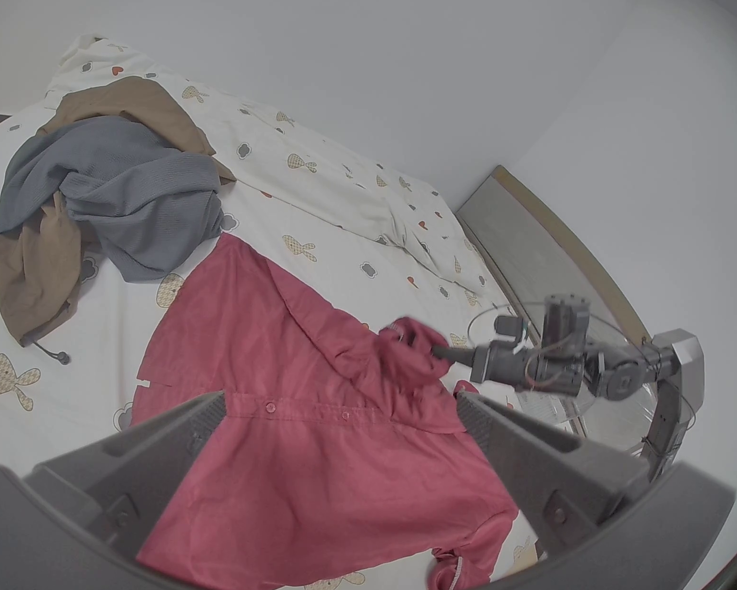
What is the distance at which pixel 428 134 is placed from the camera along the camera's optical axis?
101.8 cm

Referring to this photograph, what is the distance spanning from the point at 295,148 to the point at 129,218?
51.5 cm

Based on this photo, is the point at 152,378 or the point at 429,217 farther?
the point at 429,217

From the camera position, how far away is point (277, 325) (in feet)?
1.116

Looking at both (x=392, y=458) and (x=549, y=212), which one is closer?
(x=392, y=458)

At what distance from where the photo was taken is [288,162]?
55.5cm

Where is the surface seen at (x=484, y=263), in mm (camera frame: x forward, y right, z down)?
(1244, 613, -156)

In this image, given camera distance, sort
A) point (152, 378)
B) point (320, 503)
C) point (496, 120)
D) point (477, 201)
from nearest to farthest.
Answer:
point (152, 378), point (320, 503), point (496, 120), point (477, 201)

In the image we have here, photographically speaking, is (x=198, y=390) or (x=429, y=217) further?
(x=429, y=217)

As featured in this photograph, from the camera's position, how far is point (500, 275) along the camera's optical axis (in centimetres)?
118.2

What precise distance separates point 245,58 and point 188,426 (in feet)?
3.514

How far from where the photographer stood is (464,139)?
3.558 feet

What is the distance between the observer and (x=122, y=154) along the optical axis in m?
0.182

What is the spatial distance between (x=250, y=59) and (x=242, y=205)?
26.31 inches

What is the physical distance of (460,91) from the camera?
2.863ft

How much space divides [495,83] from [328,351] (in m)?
1.359

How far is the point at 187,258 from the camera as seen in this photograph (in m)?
0.312

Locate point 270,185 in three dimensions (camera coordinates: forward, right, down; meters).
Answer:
(0.549, -0.241, -0.273)

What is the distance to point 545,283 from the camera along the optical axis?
0.987 meters

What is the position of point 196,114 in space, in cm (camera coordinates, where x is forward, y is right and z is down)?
(47.5, -46.6, -49.9)

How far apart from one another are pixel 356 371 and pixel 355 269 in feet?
0.834

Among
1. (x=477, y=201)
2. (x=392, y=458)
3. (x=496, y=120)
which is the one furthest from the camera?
(x=477, y=201)

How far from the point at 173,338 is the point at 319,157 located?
0.619 meters
